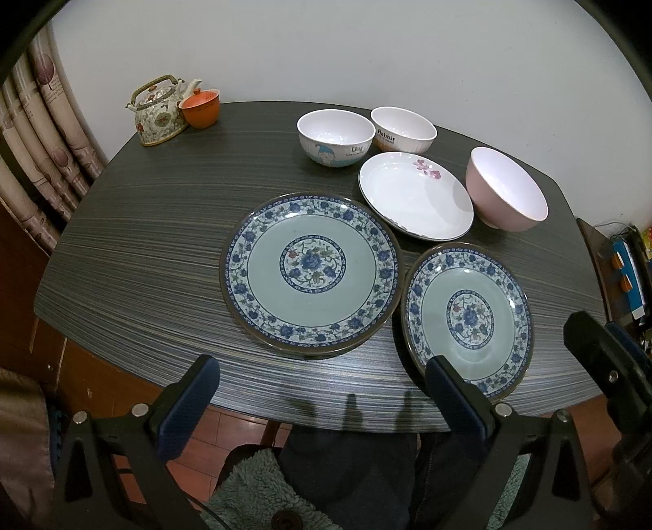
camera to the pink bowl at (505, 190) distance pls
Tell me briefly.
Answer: Roughly 0.317 meters from the viewpoint.
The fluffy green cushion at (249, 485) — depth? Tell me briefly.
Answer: About 0.175 meters.
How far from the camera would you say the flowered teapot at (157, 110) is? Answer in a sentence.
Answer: It's roughly 0.339 meters from the lens.
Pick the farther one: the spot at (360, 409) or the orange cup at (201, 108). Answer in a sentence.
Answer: The farther one is the orange cup at (201, 108).
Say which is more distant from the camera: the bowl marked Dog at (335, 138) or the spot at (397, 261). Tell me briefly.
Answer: Farther: the bowl marked Dog at (335, 138)
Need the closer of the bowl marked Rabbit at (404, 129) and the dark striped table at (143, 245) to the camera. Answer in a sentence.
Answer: The dark striped table is closest.
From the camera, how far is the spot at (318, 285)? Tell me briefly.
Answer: About 0.257 meters.
